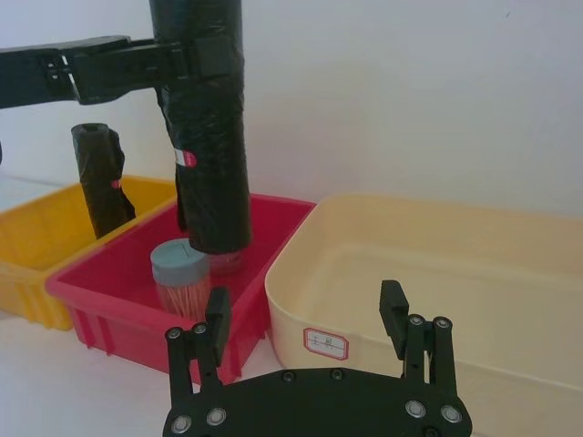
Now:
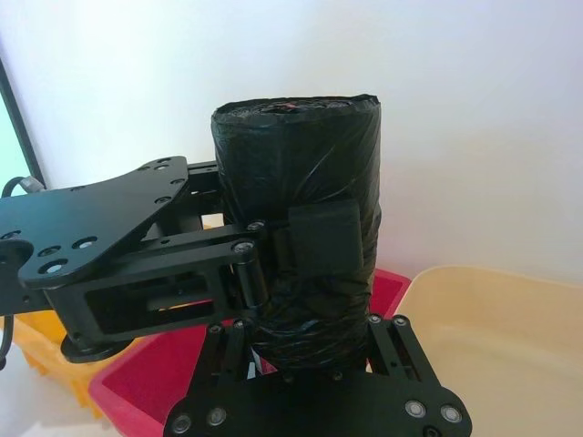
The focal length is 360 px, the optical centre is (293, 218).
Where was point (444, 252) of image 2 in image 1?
[343, 189]
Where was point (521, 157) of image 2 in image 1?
[394, 108]
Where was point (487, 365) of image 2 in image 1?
[373, 267]
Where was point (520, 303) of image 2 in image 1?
[396, 219]
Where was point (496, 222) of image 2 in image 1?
[379, 161]
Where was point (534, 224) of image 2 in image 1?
[405, 160]
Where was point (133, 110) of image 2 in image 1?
hidden
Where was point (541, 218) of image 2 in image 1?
[409, 155]
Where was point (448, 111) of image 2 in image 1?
[342, 71]
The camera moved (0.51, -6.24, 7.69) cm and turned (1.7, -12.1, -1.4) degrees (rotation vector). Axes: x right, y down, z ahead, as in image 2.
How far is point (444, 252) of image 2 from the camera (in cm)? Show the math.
Same point in image 1: (343, 189)
Lens distortion: small
With the camera's turn undone = (343, 189) rotated by (-1.7, 12.1, 1.4) degrees = (425, 201)
Shift in y = 201 - 252 = -51 px
Pixels from centre = 201 - 218 = -17 px
Depth = (focal length * move down - pixels from centre * move ahead) / shift = (360 * (-6.24) - (-17) * 7.69) / (-51) = (-2246.4 - (-130.73)) / (-51) = -2115.67 / (-51) = 41.5 cm
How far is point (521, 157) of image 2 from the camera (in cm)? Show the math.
Same point in image 1: (394, 108)
Lens distortion: small
With the camera's turn undone = (394, 108) rotated by (-1.7, 12.1, 1.4) degrees = (484, 114)
Shift in y = 114 - 157 = -43 px
Pixels from centre = 114 - 218 = -104 px
Depth = (focal length * move down - pixels from centre * move ahead) / shift = (360 * (-6.24) - (-104) * 7.69) / (-43) = (-2246.4 - (-799.76)) / (-43) = -1446.64 / (-43) = 33.6 cm
